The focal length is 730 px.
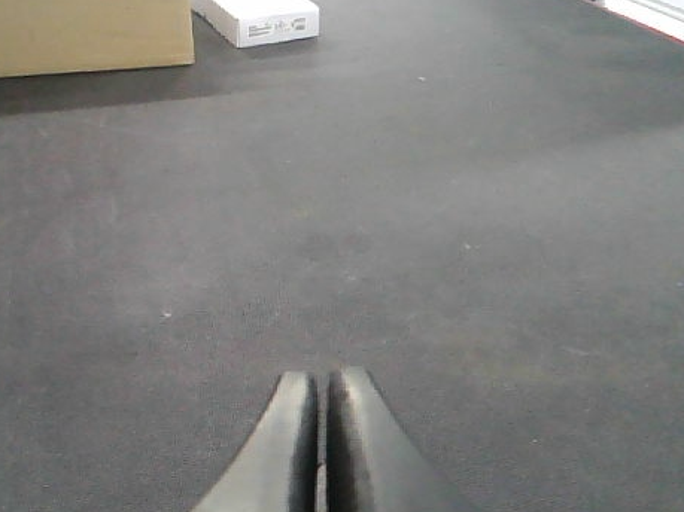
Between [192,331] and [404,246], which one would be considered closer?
[192,331]

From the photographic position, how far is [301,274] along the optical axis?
0.620 m

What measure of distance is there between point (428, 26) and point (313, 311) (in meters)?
0.768

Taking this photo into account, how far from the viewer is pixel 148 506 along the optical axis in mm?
427

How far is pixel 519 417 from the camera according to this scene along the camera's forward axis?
495 millimetres

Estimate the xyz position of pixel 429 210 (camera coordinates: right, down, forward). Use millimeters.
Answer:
(85, -44, 715)

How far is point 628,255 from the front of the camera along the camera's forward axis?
662 mm

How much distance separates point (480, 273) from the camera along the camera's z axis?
63.1cm

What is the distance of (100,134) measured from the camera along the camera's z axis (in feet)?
2.721

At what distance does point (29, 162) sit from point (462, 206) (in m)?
0.454

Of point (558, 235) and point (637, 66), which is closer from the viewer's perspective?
point (558, 235)

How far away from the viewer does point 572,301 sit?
603 millimetres

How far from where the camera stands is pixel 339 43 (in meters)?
1.113

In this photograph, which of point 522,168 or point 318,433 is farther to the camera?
point 522,168

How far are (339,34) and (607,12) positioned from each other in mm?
484

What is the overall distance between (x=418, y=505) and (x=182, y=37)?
99.1cm

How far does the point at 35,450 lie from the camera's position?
1.492 feet

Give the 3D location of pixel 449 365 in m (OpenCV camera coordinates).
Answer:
(0.077, 0.079, 0.534)

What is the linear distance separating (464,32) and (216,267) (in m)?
0.735

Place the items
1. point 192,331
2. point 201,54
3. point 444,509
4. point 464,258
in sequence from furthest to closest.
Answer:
point 201,54 → point 464,258 → point 192,331 → point 444,509

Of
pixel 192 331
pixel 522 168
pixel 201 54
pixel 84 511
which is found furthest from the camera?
pixel 201 54

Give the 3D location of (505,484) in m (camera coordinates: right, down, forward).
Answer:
(0.098, 0.137, 0.450)

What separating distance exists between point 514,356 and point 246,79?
1.951 ft
